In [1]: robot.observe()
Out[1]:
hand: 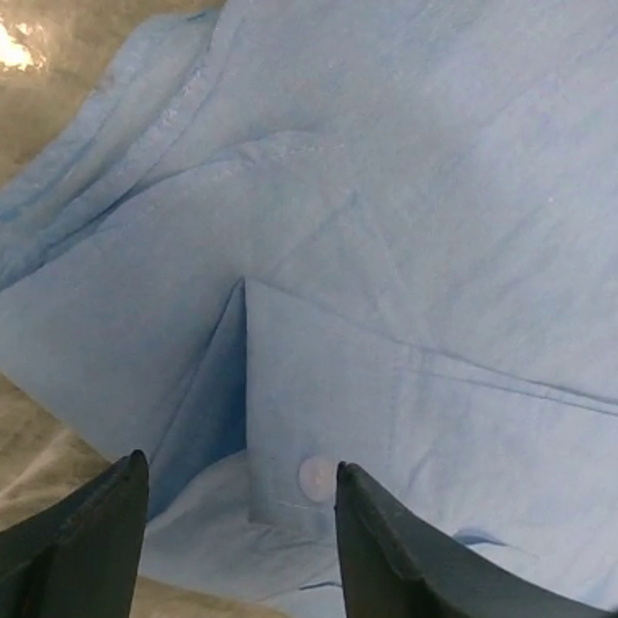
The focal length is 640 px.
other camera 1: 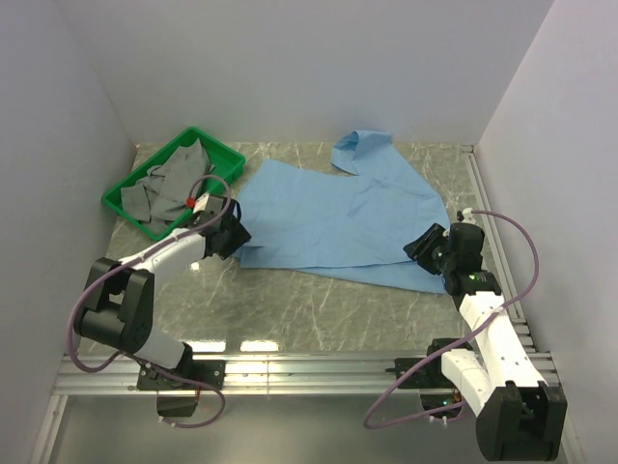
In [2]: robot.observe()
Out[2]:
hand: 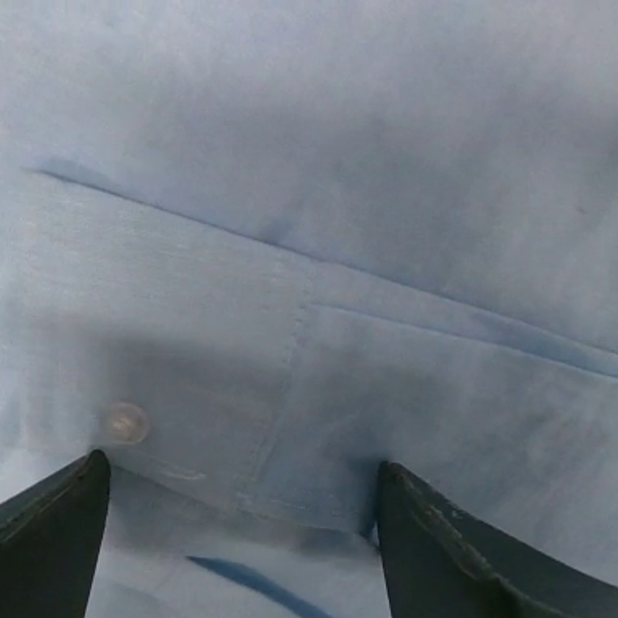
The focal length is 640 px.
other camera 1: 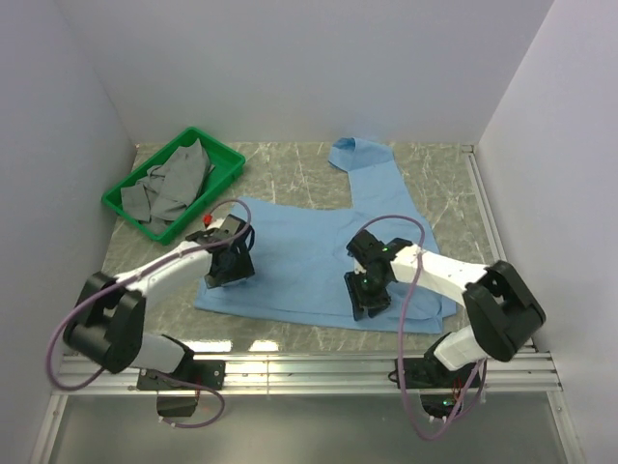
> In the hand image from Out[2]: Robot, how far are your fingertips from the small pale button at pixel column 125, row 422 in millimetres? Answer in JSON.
{"answer_mm": 30}
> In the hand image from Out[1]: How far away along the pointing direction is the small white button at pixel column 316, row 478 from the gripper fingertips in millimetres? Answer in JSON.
{"answer_mm": 28}
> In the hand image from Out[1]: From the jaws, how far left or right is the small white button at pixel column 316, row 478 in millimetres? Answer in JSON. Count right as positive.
{"right_mm": 21}
